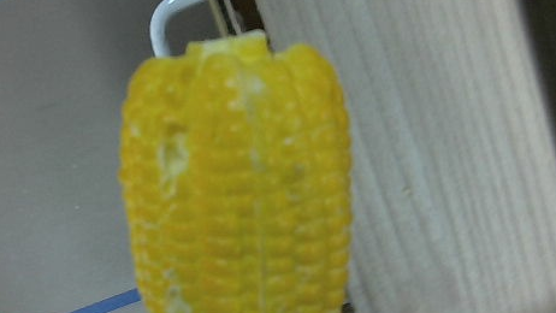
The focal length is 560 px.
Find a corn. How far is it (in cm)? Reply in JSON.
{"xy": [235, 152], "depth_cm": 10.5}
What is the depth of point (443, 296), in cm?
32.1
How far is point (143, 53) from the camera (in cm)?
40.4
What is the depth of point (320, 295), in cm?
11.7
